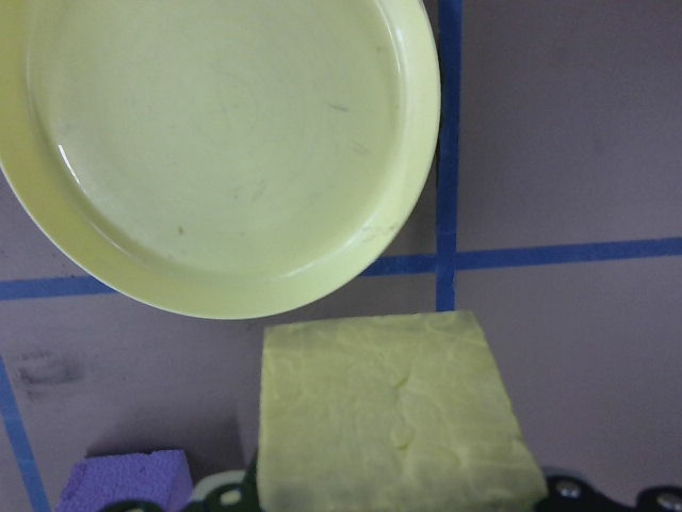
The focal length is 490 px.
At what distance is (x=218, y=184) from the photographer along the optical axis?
0.751ft

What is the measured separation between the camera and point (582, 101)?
22.8 centimetres

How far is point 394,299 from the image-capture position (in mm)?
257

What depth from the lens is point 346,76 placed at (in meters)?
0.215

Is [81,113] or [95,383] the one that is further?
[95,383]

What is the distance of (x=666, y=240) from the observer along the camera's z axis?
0.835ft

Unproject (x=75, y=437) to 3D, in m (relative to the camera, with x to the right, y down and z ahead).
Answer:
(-0.151, 0.102, 0.275)

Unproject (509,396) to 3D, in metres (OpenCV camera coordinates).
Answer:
(0.094, 0.081, 0.282)

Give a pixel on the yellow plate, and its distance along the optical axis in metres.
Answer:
[214, 138], 0.222 metres

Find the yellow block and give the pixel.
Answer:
(388,417)

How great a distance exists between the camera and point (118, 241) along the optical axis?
0.758 feet

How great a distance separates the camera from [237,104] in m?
0.217

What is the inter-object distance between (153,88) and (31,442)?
20.9 cm

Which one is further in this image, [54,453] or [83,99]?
[54,453]

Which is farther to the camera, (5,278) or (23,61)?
(5,278)

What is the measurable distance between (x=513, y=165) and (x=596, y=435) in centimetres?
17.7

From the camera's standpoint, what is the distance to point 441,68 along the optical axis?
22.0cm

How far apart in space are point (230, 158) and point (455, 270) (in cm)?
12.4

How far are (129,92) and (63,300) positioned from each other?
110 mm
